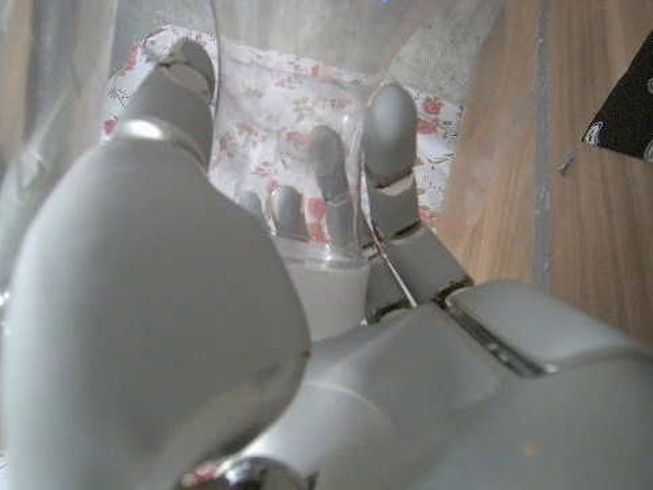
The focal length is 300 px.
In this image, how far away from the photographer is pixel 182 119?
7.1 centimetres

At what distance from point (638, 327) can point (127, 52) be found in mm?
1116

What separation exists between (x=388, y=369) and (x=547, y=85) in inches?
17.08

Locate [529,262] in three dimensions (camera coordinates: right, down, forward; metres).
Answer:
(0.171, 0.014, 0.277)

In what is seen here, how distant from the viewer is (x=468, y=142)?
1.964ft

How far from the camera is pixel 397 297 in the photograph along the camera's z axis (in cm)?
11.4

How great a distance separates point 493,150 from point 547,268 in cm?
25.8

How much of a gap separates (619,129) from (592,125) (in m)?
0.035

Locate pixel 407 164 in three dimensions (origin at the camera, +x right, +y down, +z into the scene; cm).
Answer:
(2.5, -2.4, 10.1)

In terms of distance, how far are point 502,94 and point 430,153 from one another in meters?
0.227

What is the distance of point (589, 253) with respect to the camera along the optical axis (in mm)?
217

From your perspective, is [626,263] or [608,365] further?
[626,263]

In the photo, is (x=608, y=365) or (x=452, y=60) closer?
(x=608, y=365)

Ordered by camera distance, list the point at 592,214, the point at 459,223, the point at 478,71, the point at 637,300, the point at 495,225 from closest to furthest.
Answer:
the point at 637,300 → the point at 592,214 → the point at 495,225 → the point at 459,223 → the point at 478,71

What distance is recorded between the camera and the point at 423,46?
852 mm

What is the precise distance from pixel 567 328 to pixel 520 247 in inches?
10.75

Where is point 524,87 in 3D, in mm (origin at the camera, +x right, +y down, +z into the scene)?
(259, -191, 435)

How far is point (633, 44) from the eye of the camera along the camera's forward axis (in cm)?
25.7

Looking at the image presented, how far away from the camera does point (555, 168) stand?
29.1cm

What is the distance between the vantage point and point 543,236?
0.272 meters

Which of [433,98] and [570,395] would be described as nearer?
[570,395]

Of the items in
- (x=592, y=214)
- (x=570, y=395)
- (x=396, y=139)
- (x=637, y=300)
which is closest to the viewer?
(x=570, y=395)

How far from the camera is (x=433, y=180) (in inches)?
27.50
